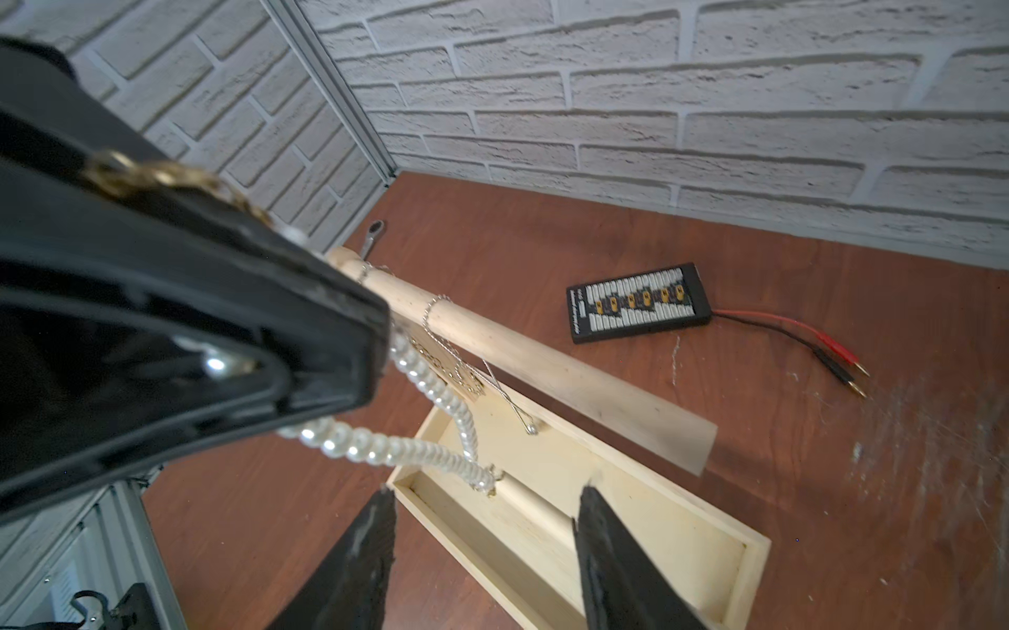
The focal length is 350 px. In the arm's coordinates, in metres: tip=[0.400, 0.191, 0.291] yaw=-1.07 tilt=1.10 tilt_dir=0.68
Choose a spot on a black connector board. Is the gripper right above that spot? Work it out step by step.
Black connector board: pixel (657, 300)
Where the gripper would land: (594, 554)
Error right in the picture ≈ 0.106 m
Error up in the picture ≈ 0.219 m
Picture right, in the arm's axes = (cos(yaw), sin(yaw)) = (cos(-1.07), sin(-1.07)) = (0.480, -0.877)
Picture up, in the arm's axes = (-sin(yaw), cos(yaw)) = (0.877, 0.480)
Move = error right · picture right + error up · picture up = 0.106 · (0.480, -0.877) + 0.219 · (0.877, 0.480) = (0.243, 0.012) m
New position = tip + move = (0.400, 0.191) + (0.243, 0.012) = (0.643, 0.203) m
Distance to move = √(0.243² + 0.012²) = 0.243 m
Lined up (within 0.02 m)? 0.243 ≥ 0.02, so no
